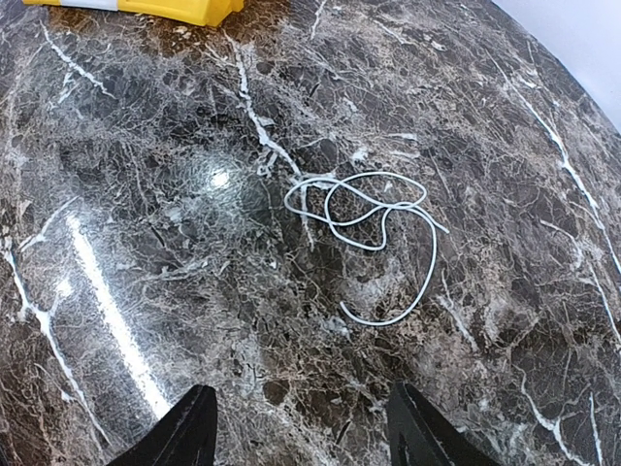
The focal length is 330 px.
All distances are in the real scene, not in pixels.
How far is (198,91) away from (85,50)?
172 millimetres

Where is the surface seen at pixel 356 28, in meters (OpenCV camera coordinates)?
(0.054, -0.198, 0.278)

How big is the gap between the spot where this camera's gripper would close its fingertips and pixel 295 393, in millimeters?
102

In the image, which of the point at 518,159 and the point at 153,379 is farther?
the point at 518,159

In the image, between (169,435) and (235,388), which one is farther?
(235,388)

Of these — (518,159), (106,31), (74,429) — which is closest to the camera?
(74,429)

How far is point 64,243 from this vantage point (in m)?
0.209

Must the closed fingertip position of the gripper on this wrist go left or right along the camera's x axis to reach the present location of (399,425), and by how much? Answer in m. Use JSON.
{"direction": "right", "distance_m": 0.029}

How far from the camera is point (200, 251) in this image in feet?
0.689

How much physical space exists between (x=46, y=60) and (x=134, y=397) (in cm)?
37.3

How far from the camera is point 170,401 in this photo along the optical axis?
0.181 metres

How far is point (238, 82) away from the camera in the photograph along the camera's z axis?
25.3 centimetres

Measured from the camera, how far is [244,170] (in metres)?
0.228

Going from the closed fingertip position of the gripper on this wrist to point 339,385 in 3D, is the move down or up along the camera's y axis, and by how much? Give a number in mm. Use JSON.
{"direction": "down", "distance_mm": 40}

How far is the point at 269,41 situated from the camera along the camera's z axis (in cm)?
26.9

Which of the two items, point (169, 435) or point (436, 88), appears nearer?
point (169, 435)

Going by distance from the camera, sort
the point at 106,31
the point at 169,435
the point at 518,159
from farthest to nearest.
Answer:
the point at 106,31
the point at 518,159
the point at 169,435

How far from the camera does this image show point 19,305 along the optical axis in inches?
7.59

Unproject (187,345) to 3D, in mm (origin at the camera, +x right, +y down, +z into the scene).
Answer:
(-71, 70, 192)

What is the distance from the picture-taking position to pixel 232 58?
0.262 meters

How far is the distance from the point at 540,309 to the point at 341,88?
0.234 metres

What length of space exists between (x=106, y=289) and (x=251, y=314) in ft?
0.343

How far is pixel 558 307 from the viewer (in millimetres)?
202

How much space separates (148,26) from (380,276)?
1.091 ft

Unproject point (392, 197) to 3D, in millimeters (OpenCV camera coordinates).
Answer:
(63, -25, 224)

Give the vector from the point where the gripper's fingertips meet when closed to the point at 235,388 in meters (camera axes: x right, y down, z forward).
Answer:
(-0.040, 0.042, 0.092)

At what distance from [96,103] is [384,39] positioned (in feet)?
0.905
